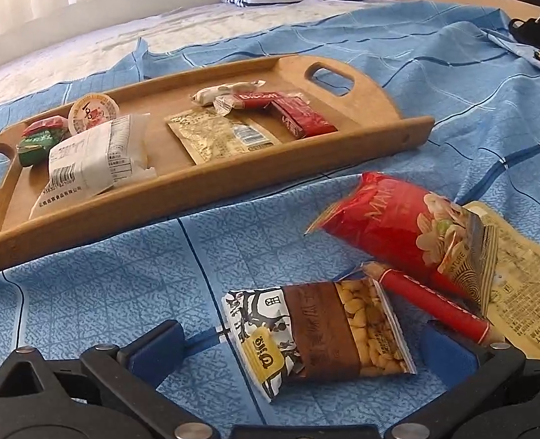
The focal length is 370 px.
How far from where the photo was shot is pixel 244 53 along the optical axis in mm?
490

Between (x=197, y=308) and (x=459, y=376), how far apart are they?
0.374ft

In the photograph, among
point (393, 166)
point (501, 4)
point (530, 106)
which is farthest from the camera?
point (501, 4)

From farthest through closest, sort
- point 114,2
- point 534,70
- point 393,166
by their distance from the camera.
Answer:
point 114,2 → point 534,70 → point 393,166

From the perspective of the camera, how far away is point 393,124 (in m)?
0.255

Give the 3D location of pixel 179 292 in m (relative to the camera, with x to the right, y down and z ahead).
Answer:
(-0.044, 0.034, 0.171)

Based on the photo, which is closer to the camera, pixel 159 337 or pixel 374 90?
pixel 159 337

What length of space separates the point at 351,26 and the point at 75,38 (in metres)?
1.111

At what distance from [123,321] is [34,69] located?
3.326 ft

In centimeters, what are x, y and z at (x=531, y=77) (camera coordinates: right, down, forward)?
(37.6, -21.5, 41.3)

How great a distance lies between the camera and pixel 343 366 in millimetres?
124

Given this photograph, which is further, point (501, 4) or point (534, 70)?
point (501, 4)

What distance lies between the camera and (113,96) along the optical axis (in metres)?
0.382

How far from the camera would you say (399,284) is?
0.139 m

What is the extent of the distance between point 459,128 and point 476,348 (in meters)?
0.260

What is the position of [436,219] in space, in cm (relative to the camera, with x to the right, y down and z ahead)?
(7.3, -0.1, 15.1)

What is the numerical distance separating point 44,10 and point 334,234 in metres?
1.581

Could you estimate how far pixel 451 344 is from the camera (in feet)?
0.331

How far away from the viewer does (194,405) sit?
0.126 m

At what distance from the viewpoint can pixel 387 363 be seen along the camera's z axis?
0.409ft

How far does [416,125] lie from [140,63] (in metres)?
0.394

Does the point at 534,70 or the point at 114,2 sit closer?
the point at 534,70

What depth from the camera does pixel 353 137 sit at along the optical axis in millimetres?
244
